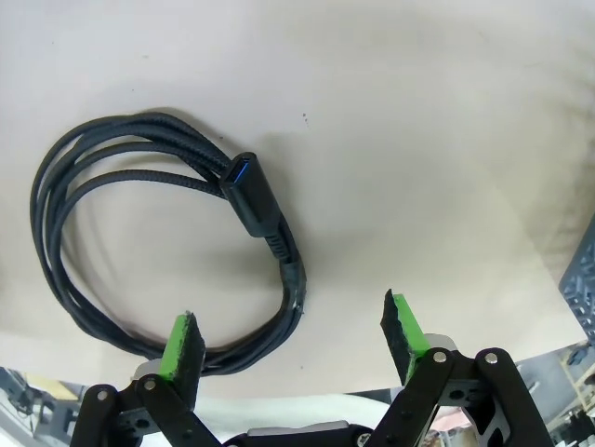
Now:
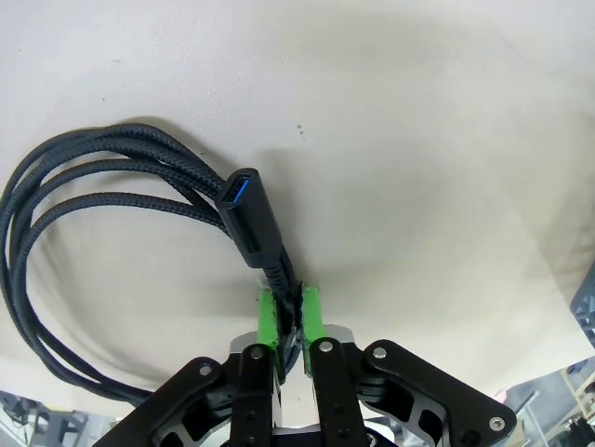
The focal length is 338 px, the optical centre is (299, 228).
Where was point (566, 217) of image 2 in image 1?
[549, 199]
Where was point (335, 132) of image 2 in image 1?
[329, 119]
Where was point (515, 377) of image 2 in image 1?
hidden
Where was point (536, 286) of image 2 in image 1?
[523, 264]
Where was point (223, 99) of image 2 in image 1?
[234, 90]
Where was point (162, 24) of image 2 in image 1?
[180, 27]
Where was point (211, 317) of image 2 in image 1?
[221, 283]
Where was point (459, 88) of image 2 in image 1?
[440, 79]
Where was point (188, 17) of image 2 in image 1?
[203, 21]
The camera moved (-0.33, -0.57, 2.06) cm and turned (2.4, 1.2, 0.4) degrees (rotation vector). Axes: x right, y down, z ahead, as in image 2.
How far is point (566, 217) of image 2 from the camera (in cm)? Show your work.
In image 1: (549, 199)
Lens distortion: too large to triangulate
Depth ≈ 15.4 cm
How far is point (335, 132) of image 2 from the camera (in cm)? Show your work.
In image 1: (329, 119)
Lens distortion: small
With the camera's turn undone = (329, 119) rotated by (-2.4, -1.2, -0.4) degrees = (321, 134)
Shift in x = 321 - 335 = -14 px
Pixels from centre = 321 - 299 = 22 px
Depth = (focal length · move right - pixels from centre · move ahead) / shift = (338 · (-0.33) - 22 · 2.06) / (-14) = (-111.54 - 45.32) / (-14) = -156.86 / (-14) = 11.2 cm
